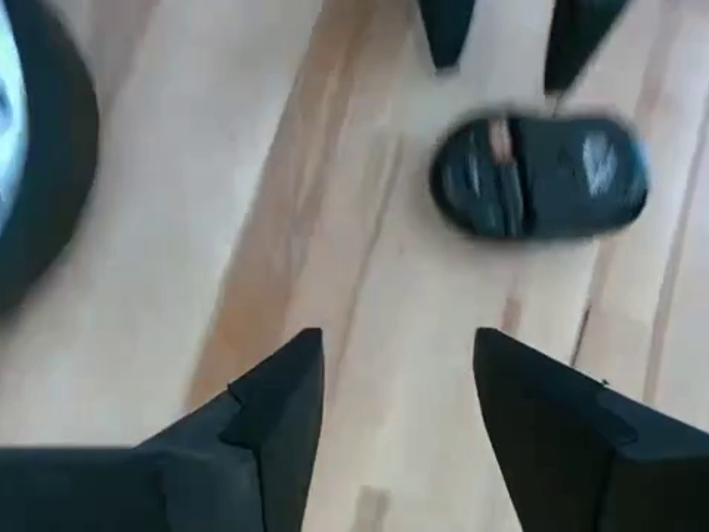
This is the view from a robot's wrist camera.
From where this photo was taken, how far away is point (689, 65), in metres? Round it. 0.27 metres
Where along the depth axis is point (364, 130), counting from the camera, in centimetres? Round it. 23 centimetres
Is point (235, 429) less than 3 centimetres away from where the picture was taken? Nope
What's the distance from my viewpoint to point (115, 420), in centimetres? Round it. 20 centimetres
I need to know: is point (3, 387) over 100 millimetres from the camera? Yep
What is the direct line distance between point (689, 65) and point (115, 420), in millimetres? 350 millimetres
